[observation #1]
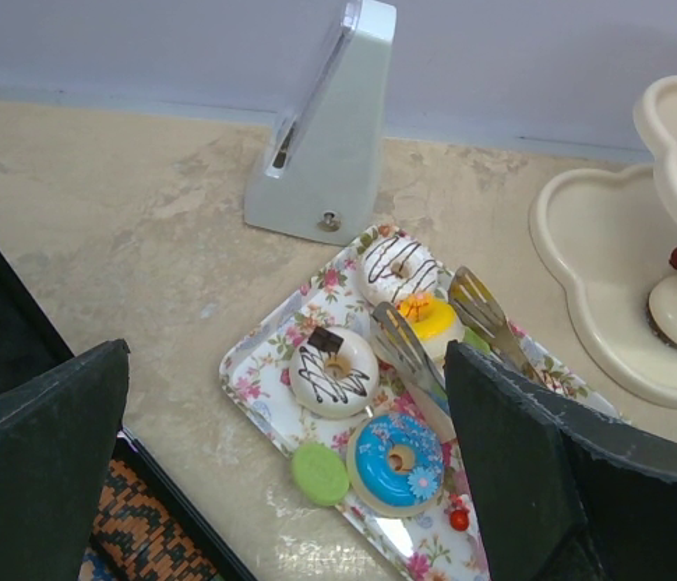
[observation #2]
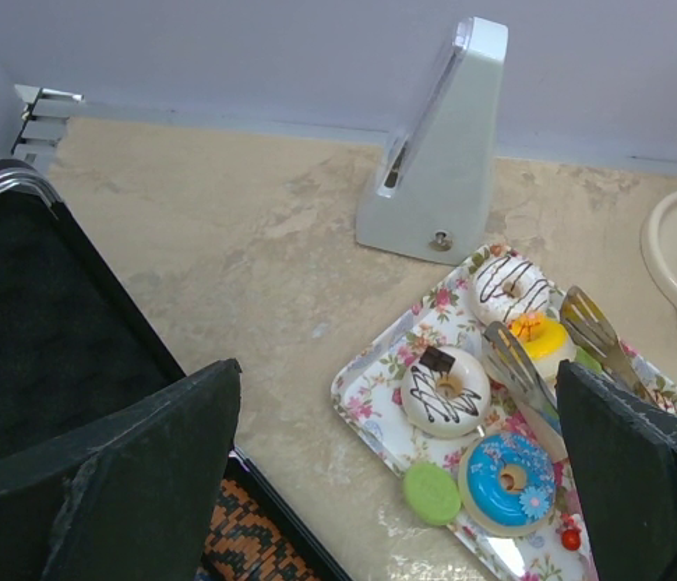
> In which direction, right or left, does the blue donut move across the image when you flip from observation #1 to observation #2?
right
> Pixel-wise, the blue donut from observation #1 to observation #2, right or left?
right
